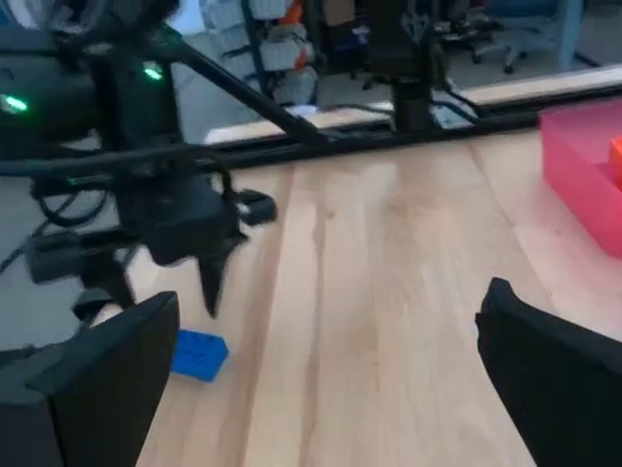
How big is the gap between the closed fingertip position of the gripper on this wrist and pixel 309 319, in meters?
0.259

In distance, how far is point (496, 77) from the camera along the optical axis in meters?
3.029

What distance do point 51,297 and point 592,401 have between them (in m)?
2.188

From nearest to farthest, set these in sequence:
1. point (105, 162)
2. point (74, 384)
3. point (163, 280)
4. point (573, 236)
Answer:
point (74, 384)
point (105, 162)
point (573, 236)
point (163, 280)

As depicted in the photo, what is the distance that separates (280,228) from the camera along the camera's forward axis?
48.1 cm

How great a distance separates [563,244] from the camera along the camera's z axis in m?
0.385

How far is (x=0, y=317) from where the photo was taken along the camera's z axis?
5.904 ft

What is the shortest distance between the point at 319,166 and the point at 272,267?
0.698 ft

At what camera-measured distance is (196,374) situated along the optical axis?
1.065 feet

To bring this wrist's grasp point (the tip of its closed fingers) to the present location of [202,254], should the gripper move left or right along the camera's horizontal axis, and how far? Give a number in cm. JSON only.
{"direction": "left", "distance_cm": 7.0}

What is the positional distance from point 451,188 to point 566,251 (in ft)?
0.466

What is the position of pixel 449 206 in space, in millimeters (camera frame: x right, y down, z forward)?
(146, -28, 459)

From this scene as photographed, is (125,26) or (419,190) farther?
(419,190)

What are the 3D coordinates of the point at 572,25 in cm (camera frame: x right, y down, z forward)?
(135.2, -108.1, 226.3)

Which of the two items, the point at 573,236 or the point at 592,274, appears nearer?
the point at 592,274

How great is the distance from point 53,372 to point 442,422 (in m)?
0.264

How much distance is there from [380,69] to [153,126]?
1.190 feet

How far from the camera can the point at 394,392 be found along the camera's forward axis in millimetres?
295

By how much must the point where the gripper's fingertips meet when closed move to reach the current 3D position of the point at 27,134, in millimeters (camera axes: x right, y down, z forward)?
(-153, -72, 102)

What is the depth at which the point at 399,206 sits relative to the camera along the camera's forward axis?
47.5 centimetres

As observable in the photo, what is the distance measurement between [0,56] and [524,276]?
393 millimetres

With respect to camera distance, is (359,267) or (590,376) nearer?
(590,376)

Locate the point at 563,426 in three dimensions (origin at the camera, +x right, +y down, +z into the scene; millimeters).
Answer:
(46, 35, 79)

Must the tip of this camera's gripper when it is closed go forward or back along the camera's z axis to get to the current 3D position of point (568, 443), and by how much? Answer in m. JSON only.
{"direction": "back", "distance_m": 0.031}

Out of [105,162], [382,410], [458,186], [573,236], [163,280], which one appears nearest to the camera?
[105,162]

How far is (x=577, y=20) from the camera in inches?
88.59

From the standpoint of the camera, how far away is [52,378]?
0.060 meters
